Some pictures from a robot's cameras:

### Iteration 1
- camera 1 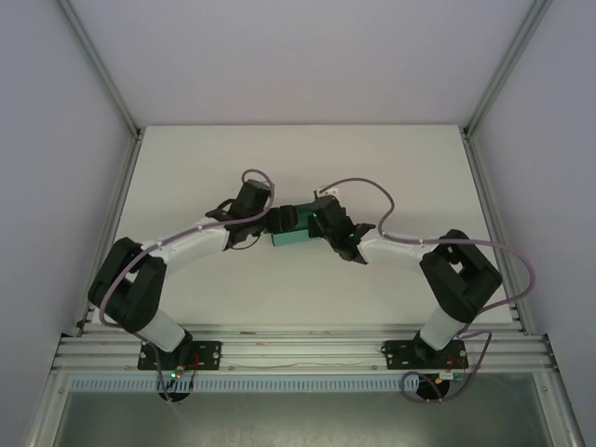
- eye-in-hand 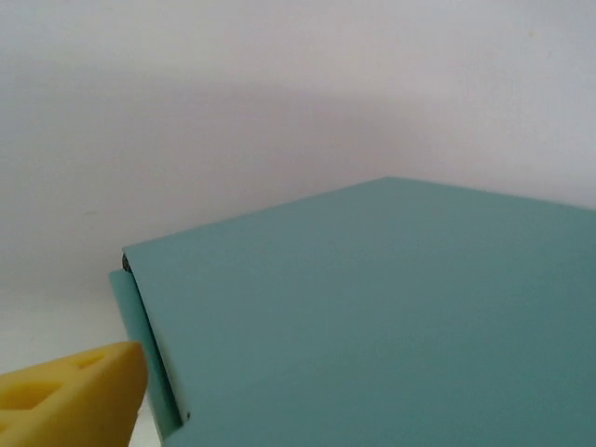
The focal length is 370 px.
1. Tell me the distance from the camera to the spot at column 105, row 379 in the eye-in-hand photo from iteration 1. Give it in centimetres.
7.8 centimetres

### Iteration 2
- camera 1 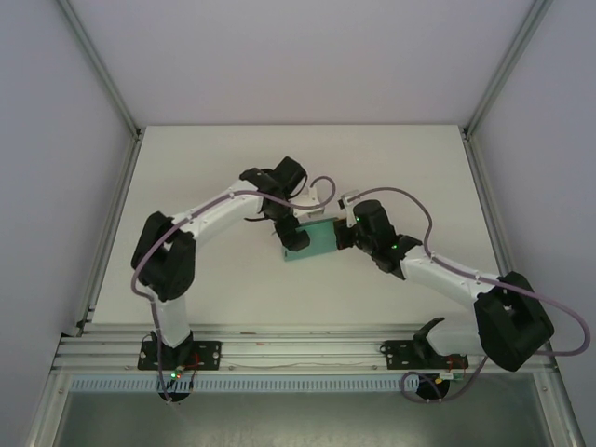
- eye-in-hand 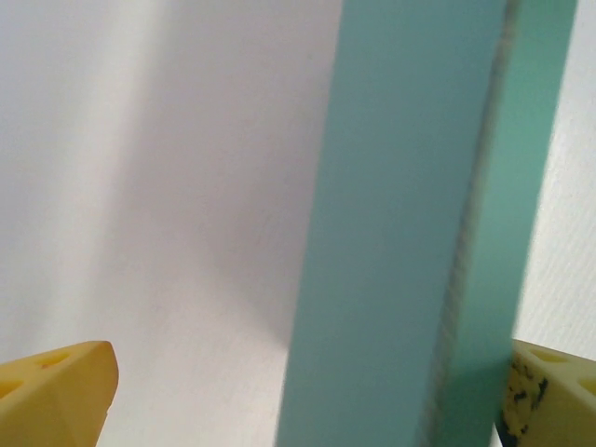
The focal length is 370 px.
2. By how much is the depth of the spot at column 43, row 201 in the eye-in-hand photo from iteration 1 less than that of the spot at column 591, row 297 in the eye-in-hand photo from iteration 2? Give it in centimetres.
4.1 centimetres
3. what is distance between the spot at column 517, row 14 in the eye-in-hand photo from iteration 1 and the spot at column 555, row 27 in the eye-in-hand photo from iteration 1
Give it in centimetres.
5.8 centimetres
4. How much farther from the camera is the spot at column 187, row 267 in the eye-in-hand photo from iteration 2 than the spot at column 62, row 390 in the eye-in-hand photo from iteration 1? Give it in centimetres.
11.6 centimetres
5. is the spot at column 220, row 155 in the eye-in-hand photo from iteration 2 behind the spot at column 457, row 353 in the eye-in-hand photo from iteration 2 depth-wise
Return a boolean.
true
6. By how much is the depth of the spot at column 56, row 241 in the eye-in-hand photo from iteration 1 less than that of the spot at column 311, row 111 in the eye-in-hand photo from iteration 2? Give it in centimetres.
2.8 centimetres
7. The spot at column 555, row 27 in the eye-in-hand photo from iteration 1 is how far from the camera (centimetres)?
34.6 centimetres
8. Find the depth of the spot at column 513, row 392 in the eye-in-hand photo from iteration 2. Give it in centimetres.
8.3 centimetres
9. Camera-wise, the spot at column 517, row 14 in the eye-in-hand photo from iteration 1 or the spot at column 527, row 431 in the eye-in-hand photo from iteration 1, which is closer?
the spot at column 527, row 431 in the eye-in-hand photo from iteration 1
